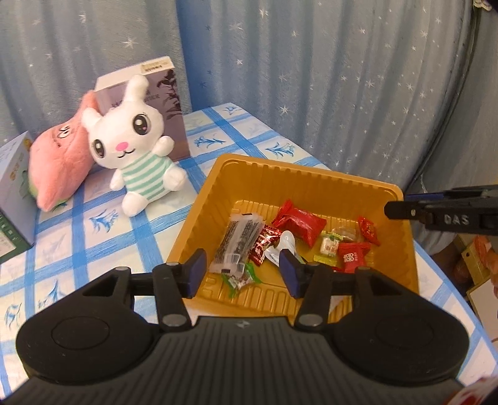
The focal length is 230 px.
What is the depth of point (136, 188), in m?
0.323
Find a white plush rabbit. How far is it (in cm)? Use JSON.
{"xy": [127, 140], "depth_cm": 28.4}
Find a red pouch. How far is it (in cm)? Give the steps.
Location: (305, 225)
Edges: (278, 210), (319, 234)
Size in pixels = √((319 - 278)² + (234 - 210)²) = 48 px
Actual size ≈ 6.5 cm
Depth = focal length × actual size / size in pixels = 230 × 6.5 / 48 = 31.1 cm
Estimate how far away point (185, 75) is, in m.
0.524
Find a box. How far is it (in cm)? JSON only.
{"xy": [161, 96], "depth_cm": 33.8}
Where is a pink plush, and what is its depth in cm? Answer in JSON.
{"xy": [61, 160], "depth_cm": 31.1}
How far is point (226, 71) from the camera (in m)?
0.568
